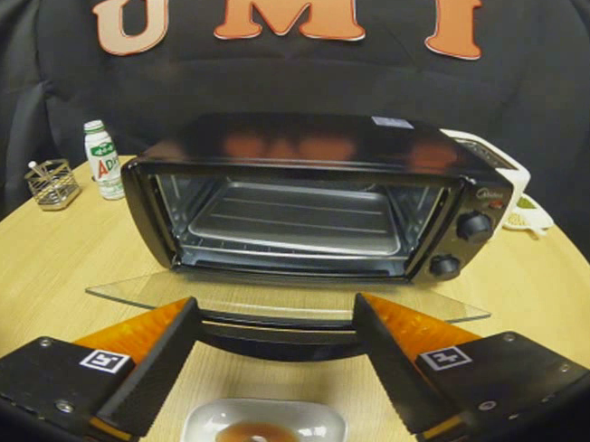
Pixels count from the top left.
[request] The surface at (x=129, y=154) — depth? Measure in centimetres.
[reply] Roughly 95.0 centimetres.
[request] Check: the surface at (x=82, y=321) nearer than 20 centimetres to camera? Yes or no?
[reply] No.
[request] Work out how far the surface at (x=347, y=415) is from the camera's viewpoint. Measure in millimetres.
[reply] Roughly 224 millimetres.
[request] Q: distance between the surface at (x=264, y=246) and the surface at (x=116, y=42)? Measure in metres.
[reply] Roughly 0.925 metres.
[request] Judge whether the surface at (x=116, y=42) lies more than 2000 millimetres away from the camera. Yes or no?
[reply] No.
